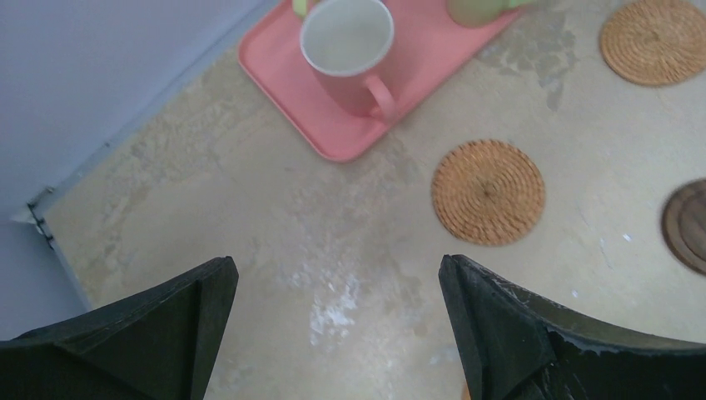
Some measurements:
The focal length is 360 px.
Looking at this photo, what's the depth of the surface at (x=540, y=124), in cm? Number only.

36.3

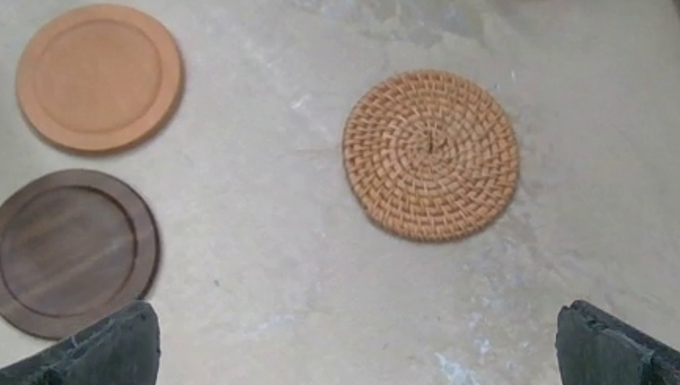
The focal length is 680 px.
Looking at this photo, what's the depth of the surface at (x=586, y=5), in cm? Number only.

41.8

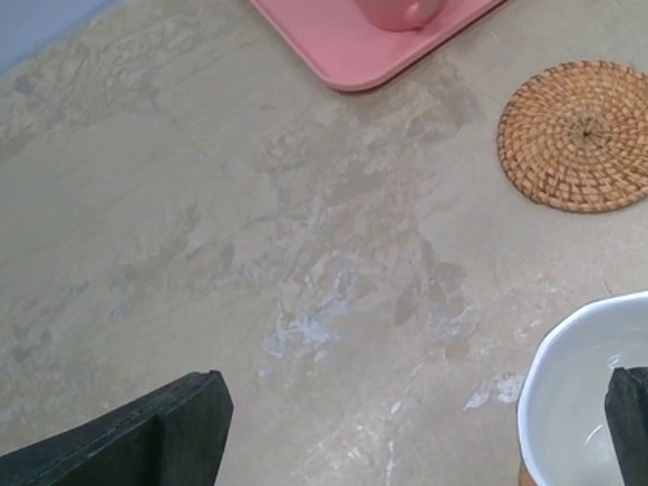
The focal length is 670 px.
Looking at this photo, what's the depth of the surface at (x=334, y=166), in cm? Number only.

42.5

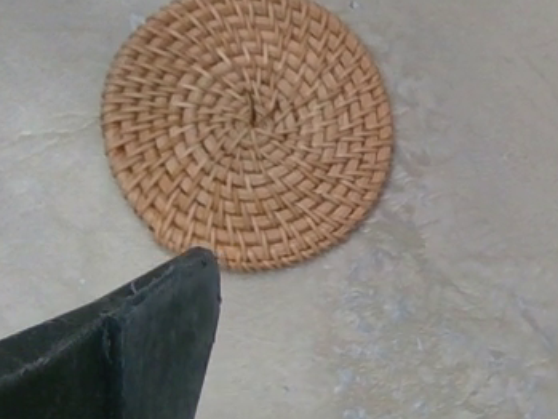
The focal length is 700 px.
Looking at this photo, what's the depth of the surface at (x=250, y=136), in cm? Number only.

24.5

